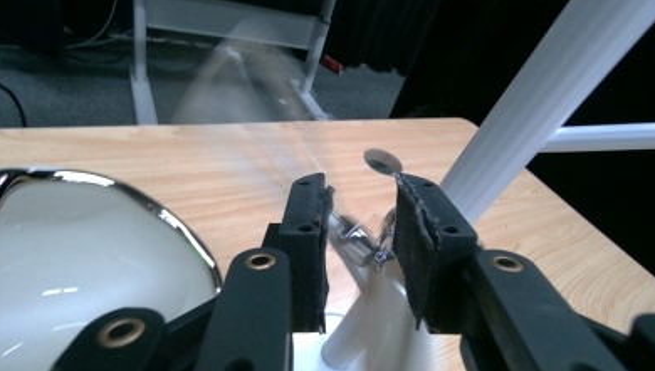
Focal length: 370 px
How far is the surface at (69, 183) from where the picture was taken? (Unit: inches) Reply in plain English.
The estimated depth of the surface at (69, 183) from the camera is 5.6 inches.
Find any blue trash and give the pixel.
I don't see the blue trash anywhere in the frame.
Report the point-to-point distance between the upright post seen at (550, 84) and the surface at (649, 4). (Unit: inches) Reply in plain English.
Going straight from the upright post seen at (550, 84) to the surface at (649, 4) covers 1.0 inches.
